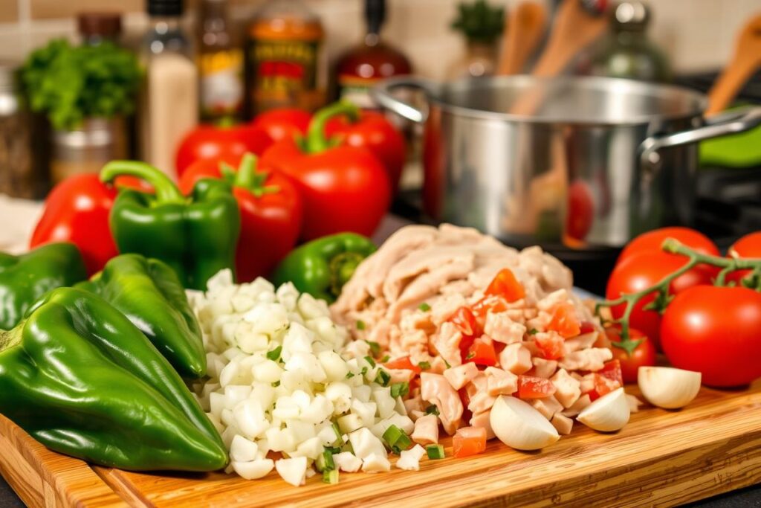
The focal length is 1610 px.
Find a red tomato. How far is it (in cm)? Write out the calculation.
Pixel: (256, 217)
Edge pixels: (218, 161), (284, 256)
Apparent size = √((284 - 218)² + (256 - 161)²) = 116 px
Physical size ≈ 7.8 cm
Depth = focal length × physical size / apparent size = 1610 × 7.8 / 116 = 108.3 cm
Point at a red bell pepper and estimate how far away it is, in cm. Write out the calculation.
Pixel: (334, 179)
Edge pixels: (305, 137), (371, 233)
Apparent size = √((371 - 305)² + (233 - 137)²) = 116 px
Physical size ≈ 8.4 cm
Depth = focal length × physical size / apparent size = 1610 × 8.4 / 116 = 116.6 cm
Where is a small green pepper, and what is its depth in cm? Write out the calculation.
Pixel: (324, 264)
Edge pixels: (276, 284), (374, 244)
Apparent size = √((374 - 276)² + (284 - 244)²) = 106 px
Physical size ≈ 6.9 cm
Depth = focal length × physical size / apparent size = 1610 × 6.9 / 106 = 104.8 cm
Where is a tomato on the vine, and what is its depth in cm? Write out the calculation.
Pixel: (646, 278)
Edge pixels: (611, 312), (688, 260)
Apparent size = √((688 - 611)² + (312 - 260)²) = 93 px
Physical size ≈ 5.5 cm
Depth = focal length × physical size / apparent size = 1610 × 5.5 / 93 = 95.2 cm
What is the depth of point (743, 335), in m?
0.892
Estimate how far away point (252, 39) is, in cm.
135.5
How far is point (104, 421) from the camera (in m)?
0.802
